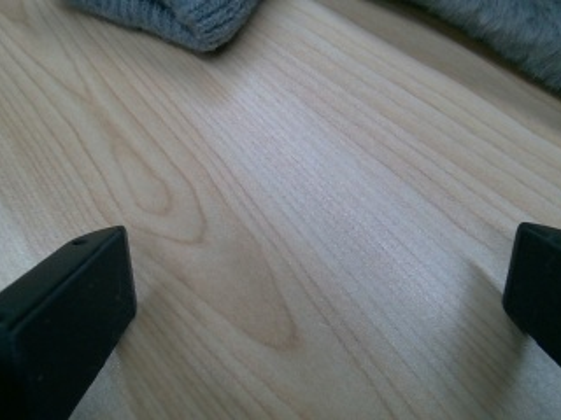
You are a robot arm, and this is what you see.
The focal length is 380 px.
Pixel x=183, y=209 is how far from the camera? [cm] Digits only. 10.9
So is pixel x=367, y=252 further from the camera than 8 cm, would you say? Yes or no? yes
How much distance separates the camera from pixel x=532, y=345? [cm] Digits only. 9.1
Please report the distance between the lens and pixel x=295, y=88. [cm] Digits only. 12.9
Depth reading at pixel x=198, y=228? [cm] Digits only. 10.6
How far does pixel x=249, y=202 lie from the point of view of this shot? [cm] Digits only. 11.0
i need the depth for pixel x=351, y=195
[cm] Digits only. 11.0
